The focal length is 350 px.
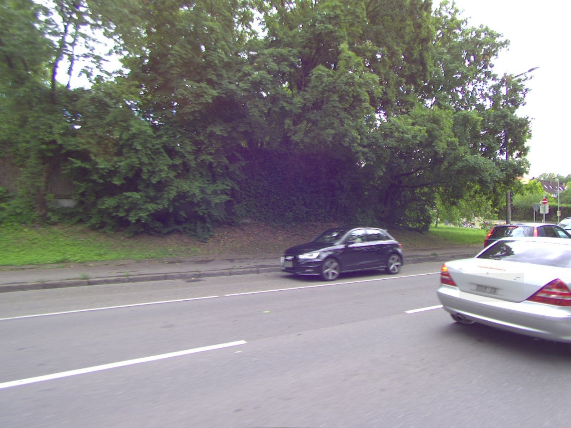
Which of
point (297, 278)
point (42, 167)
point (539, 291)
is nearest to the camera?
point (539, 291)

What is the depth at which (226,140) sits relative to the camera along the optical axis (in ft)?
44.1

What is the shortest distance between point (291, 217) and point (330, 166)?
366 cm

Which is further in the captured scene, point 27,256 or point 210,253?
point 210,253

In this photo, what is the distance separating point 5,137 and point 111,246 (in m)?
5.36

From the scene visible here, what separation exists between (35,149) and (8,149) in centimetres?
234

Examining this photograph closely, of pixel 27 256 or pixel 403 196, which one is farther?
pixel 403 196

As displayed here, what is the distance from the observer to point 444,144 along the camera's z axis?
15.9 m

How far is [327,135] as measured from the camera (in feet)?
37.7

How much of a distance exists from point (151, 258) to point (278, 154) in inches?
327

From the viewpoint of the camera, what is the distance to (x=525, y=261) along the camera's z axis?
4093mm

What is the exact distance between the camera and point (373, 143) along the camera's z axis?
14.6 meters

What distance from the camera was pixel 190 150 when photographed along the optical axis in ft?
42.2

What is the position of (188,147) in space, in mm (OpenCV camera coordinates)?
(-3444, -2256, 12414)

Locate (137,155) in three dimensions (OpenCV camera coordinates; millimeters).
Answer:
(-5072, -1930, 12001)

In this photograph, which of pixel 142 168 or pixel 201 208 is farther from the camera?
pixel 201 208

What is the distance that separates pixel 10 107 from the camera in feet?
36.8

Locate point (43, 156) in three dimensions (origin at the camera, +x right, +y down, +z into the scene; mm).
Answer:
(-8254, -1886, 11932)

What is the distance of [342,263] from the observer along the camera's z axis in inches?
378

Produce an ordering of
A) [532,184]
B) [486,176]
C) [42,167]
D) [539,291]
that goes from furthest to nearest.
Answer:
[532,184], [486,176], [42,167], [539,291]

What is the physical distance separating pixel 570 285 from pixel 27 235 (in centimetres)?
1393

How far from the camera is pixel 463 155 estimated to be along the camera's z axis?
1724 cm

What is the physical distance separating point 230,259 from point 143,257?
9.39 ft
